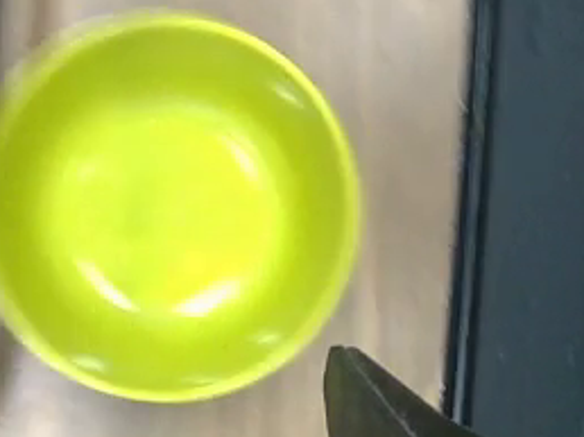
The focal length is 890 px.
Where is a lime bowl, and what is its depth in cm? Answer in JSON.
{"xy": [164, 198], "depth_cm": 29.5}
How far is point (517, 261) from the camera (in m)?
0.314
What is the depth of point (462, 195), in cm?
31.3
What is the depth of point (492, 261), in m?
0.314
